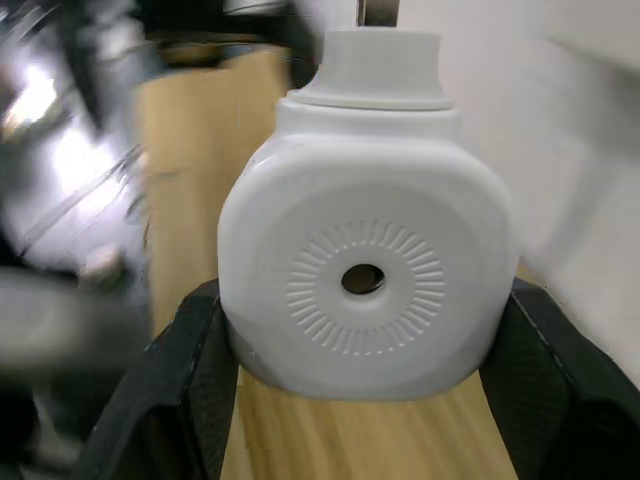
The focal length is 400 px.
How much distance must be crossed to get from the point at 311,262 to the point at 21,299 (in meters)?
0.354

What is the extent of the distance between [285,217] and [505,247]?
40mm

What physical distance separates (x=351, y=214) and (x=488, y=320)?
3.5cm

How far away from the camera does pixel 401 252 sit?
71mm

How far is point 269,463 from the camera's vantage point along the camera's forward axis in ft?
0.772

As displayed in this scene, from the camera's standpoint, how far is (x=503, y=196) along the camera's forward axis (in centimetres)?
6.9

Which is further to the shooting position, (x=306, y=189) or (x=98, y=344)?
(x=98, y=344)

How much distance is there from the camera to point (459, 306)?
2.92 inches

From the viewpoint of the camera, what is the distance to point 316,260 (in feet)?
0.234

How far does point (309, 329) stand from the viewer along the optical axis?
0.251 ft

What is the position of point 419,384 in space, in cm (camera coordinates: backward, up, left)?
(-8.0, -3.0, -2.0)

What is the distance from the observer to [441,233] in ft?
0.226

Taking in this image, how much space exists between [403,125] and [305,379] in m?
0.053

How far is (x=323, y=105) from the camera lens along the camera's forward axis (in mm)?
71

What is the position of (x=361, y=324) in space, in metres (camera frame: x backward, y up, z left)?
(-0.076, -0.016, -0.008)

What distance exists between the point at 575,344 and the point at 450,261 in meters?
0.024

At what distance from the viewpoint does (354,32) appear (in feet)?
0.215

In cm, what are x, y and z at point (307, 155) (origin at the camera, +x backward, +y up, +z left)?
(-6.6, 1.4, 0.2)

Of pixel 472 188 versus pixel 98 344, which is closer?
pixel 472 188

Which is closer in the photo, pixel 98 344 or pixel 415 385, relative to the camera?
pixel 415 385
